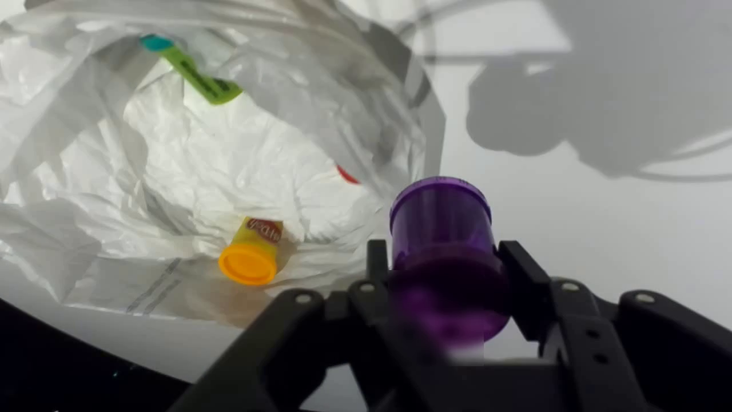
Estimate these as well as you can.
In this image, is pixel (135, 260) over 22 cm away from the camera?
a: No
b: Yes
Answer: b
Please tell me the depth of the purple translucent container at (443, 220) as seen from the camera.
a: 15.5 cm
b: 3.7 cm
c: 31.8 cm
d: 7.6 cm
Answer: a
Give me the range from the camera to the orange lid at (251, 260).
a: 70.2 cm
b: 37.4 cm
c: 247.9 cm
d: 131.9 cm
Answer: b
which one closer to camera, pixel (631, 177) or pixel (470, 365)?
a: pixel (631, 177)
b: pixel (470, 365)
Answer: b
i need the depth for pixel (456, 343)
a: 21.6 cm
b: 9.7 cm
c: 32.3 cm
d: 14.5 cm
Answer: d
does the camera sit more than 20 cm from pixel (292, 209)
a: No
b: Yes
Answer: b
Which has the larger distance to the camera, pixel (297, 311) or pixel (397, 114)?
a: pixel (397, 114)
b: pixel (297, 311)
Answer: a
